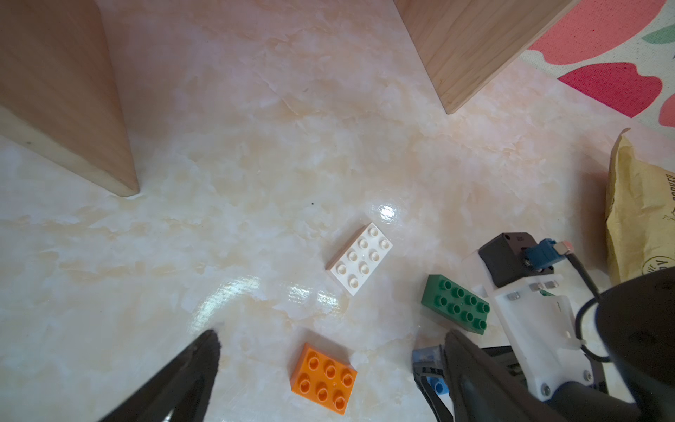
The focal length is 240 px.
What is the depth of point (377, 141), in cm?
29.2
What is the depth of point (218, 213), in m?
0.226
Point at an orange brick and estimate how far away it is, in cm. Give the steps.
Position in the image: (324, 375)
Edge pixels: (296, 365), (351, 392)
Apparent size = sqrt((351 - 296)^2 + (392 - 365)^2) = 61 px
Real size ≈ 5.1 cm
Distance from the camera = focal length * real size / apparent size = 240 * 5.1 / 61 = 20.1 cm
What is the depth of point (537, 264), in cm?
16.8
